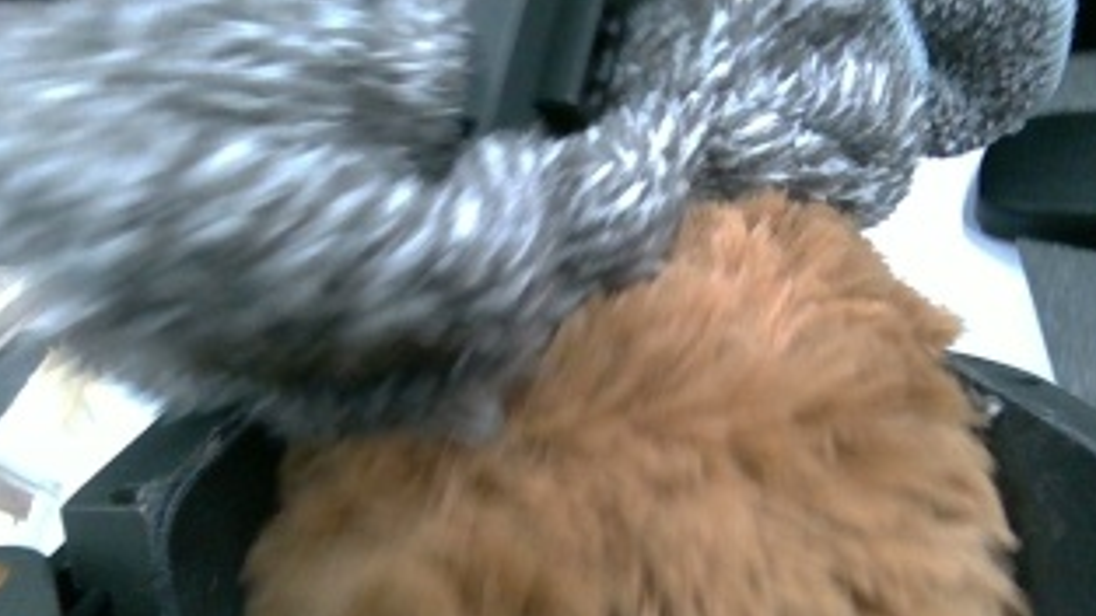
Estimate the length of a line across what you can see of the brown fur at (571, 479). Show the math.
True size ≈ 7.2 cm
Edges: (285, 479), (989, 479)
Apparent size = 989 - 285 = 704 px
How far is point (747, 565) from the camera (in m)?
0.067
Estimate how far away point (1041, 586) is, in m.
0.076
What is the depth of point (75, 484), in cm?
39.4
